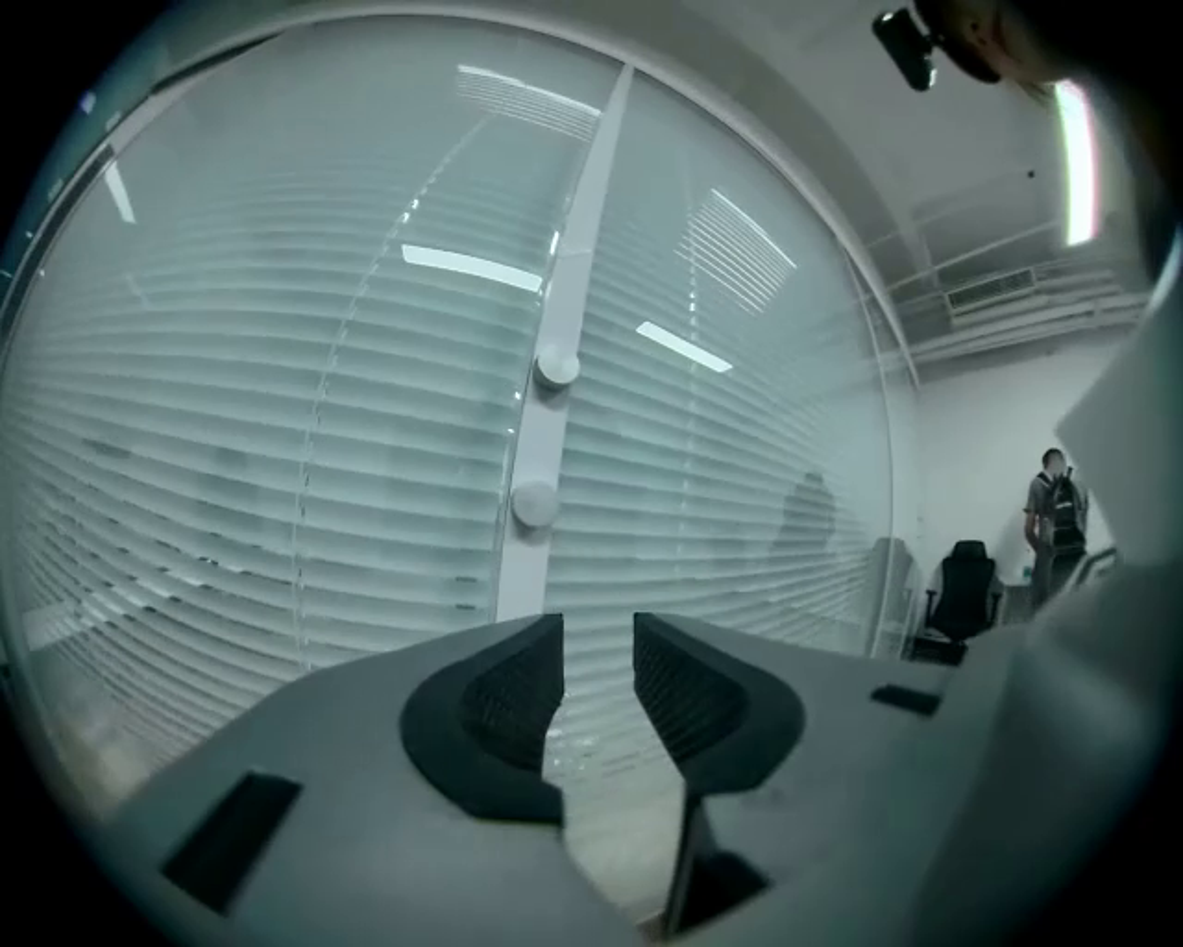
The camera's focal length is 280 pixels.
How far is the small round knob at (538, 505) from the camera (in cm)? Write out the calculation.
Actual size ≈ 3.2 cm
Endpoints: (511, 505), (557, 505)
Size in pixels = 557 - 511 = 46 px
Depth = focal length · actual size / size in pixels = 280 · 3.2 / 46 = 19.5 cm
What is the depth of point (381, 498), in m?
0.174
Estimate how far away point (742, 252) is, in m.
0.390
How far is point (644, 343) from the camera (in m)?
0.275
